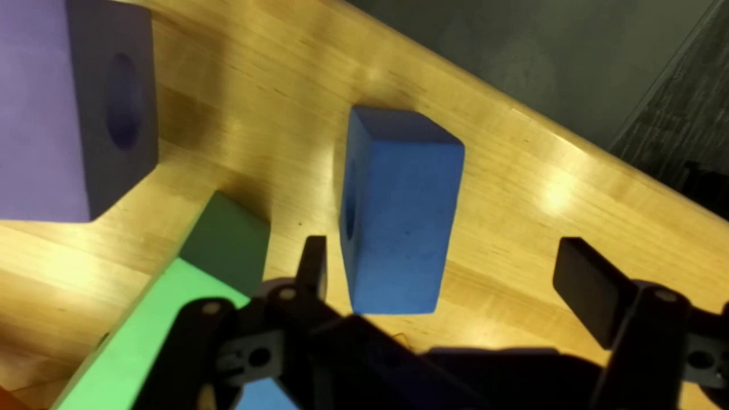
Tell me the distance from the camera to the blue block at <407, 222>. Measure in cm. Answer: 16.0cm
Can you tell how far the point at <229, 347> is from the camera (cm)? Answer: 10.2cm
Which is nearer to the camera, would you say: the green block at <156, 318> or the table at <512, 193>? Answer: The green block
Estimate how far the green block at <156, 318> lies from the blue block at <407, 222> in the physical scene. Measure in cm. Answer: 10.5cm
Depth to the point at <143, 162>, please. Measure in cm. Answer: 19.2cm
